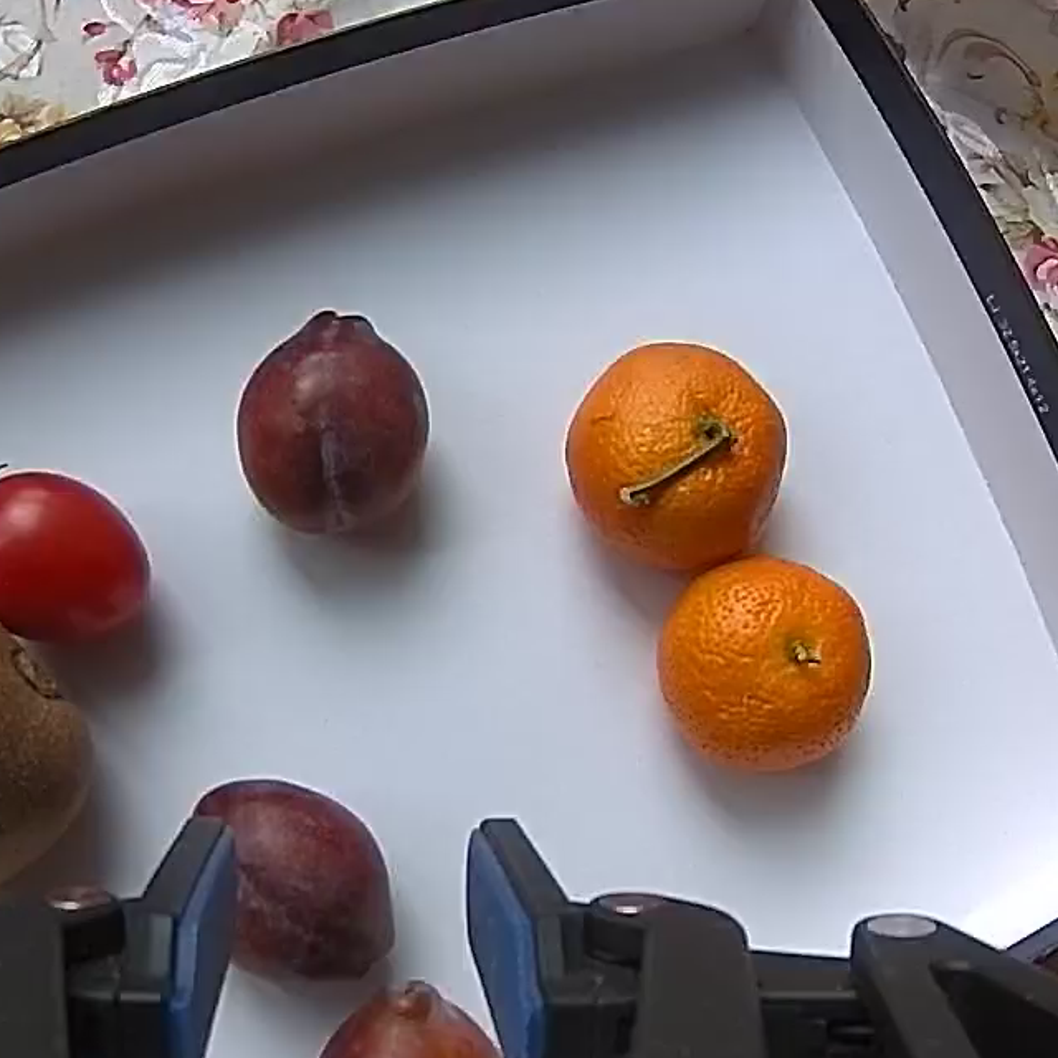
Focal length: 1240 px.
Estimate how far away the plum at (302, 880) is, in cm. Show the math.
Real span: about 3.7 cm
Edges: (278, 781), (328, 983)
Apparent span = sqrt((328 - 278)^2 + (983 - 781)^2) = 208 px
Distance = focal length * real span / apparent span = 1240 * 3.7 / 208 = 22.1 cm
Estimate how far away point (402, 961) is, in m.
0.224
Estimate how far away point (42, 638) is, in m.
0.218
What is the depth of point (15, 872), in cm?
20.7
